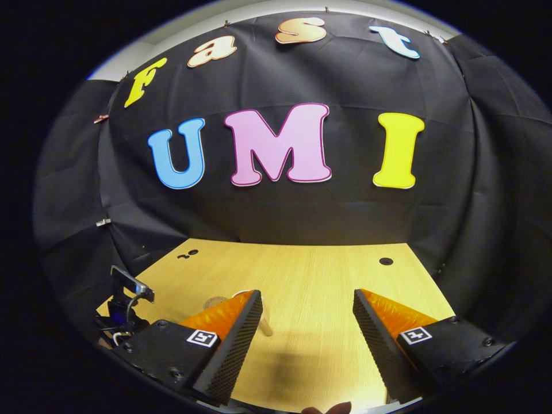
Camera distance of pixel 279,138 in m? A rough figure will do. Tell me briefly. Measured from the camera, pixel 279,138 is 0.56 metres away.
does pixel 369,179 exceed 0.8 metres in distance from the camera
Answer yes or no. no
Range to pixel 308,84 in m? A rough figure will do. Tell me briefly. From where the picture was taken, pixel 308,84 is about 0.47 metres away.
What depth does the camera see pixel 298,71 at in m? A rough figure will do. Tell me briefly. The camera is separated from pixel 298,71 by 0.45 metres.
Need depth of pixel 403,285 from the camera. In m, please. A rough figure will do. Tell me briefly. From the viewpoint of this photo, pixel 403,285 is 0.42 metres away.
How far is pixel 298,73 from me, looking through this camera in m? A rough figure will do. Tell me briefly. Relative to the camera, pixel 298,73 sits at a depth of 0.46 metres.
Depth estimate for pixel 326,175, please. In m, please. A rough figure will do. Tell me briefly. From where the picture was taken, pixel 326,175 is about 0.58 metres away.
